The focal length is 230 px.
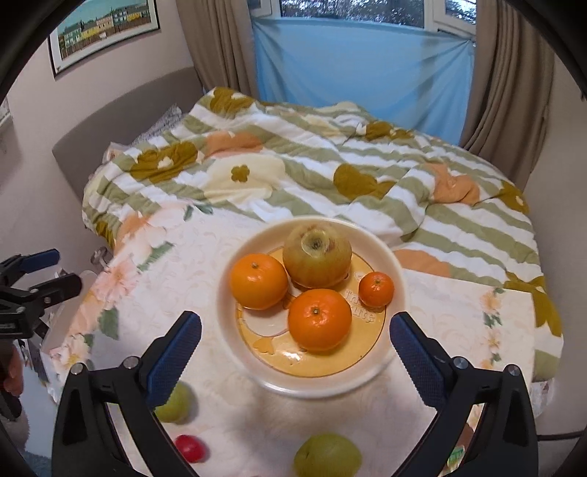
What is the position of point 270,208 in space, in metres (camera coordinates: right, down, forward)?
(-0.063, -0.115, 0.607)

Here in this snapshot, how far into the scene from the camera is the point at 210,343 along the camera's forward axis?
22.2cm

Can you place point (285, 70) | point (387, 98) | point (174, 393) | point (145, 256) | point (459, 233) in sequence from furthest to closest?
point (285, 70), point (387, 98), point (459, 233), point (145, 256), point (174, 393)

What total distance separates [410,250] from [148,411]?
525 millimetres

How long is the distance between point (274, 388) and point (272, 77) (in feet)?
5.377

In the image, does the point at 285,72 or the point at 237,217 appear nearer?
the point at 237,217

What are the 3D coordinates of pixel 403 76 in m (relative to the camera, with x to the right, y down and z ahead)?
(0.604, -0.966, 0.858)

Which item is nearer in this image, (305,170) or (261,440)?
(261,440)

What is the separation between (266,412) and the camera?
0.174 m

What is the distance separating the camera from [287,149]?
2.545 feet

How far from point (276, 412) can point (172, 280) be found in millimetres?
212

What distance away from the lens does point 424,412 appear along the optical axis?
0.153 metres

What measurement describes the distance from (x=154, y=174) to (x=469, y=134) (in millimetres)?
1575

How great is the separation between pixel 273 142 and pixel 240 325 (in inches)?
29.76

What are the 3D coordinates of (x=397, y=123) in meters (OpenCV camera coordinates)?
(0.624, -0.763, 1.096)

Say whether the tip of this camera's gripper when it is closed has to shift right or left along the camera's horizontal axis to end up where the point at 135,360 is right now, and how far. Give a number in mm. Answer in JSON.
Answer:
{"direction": "left", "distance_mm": 60}

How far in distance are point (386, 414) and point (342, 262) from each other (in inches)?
6.38

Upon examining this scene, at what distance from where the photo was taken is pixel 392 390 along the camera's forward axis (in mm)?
175

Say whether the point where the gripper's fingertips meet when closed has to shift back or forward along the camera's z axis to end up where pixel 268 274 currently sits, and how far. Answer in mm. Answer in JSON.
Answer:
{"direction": "forward", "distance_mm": 83}

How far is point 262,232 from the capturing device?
0.874ft

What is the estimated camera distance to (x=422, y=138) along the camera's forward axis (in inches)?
31.31

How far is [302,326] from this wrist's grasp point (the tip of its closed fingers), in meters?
0.062

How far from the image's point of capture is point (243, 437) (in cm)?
15.8

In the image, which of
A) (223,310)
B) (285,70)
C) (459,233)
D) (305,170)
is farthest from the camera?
(285,70)

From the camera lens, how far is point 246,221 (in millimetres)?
342

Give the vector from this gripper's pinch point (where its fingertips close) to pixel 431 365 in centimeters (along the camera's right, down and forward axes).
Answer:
(5.0, 0.6, -6.5)

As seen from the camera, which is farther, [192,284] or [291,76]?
[291,76]
